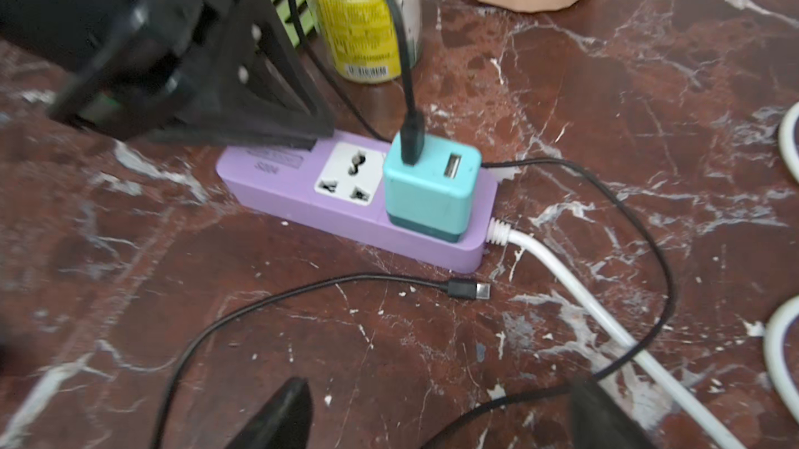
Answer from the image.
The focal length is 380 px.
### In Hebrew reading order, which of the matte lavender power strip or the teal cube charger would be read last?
the matte lavender power strip

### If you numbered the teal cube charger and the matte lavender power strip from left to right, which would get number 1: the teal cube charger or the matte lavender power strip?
the matte lavender power strip

